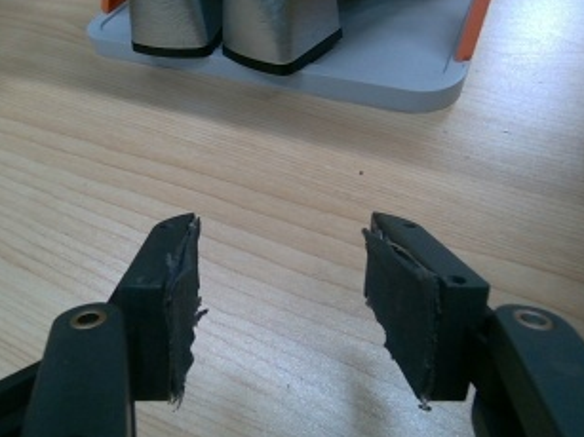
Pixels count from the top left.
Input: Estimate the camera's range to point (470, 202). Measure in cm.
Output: 17.4 centimetres
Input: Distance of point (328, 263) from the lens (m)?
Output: 0.159 metres
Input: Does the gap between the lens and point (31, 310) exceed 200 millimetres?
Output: No
